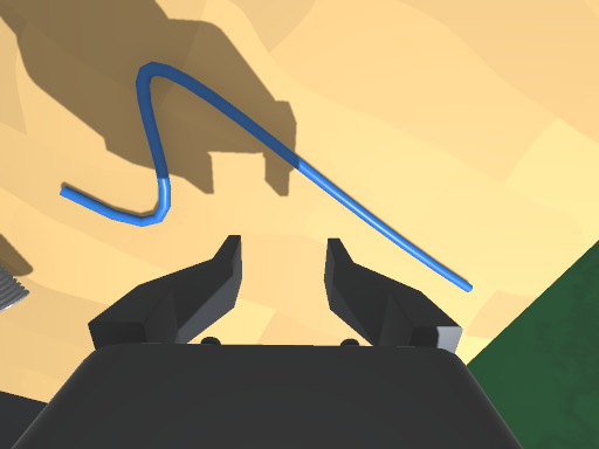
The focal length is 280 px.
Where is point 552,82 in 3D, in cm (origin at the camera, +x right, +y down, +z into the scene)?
(14.7, -8.2, 16.2)

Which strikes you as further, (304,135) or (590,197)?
(590,197)

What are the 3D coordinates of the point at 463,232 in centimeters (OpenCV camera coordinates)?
(11.7, 0.5, 20.0)

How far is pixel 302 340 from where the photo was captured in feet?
0.773

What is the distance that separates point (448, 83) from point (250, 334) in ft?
0.735

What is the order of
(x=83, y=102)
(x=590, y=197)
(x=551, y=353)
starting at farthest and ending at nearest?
(x=551, y=353)
(x=590, y=197)
(x=83, y=102)

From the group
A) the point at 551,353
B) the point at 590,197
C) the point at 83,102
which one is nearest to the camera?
the point at 83,102

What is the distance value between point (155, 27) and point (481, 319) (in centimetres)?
30.4

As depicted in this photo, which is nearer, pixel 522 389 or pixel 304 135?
pixel 304 135

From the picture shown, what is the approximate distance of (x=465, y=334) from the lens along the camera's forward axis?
24.0cm

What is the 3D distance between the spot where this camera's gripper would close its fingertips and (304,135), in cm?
7.9

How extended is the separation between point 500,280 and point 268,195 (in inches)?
7.50

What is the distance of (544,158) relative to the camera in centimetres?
18.0

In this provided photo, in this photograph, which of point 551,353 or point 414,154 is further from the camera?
point 551,353

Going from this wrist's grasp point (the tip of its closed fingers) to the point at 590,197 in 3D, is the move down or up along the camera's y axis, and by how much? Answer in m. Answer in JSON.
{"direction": "up", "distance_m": 0.035}

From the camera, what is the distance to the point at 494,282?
21.9 cm

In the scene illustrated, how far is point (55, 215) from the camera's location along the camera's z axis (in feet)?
0.600

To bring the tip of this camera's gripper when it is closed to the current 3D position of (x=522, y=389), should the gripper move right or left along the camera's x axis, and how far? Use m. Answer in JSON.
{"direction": "right", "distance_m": 0.378}

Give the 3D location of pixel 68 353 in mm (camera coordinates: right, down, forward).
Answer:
(-191, 107, 231)

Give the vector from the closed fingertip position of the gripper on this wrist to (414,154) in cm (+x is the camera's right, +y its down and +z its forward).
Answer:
(8.0, -6.0, 4.2)

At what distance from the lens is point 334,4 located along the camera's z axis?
0.469ft

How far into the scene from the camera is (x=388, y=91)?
161mm

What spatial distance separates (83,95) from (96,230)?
0.277 ft

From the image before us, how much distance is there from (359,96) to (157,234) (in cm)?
15.7

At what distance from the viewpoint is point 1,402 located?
1.196 m

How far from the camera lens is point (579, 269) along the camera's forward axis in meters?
0.466

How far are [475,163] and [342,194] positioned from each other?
0.088 m
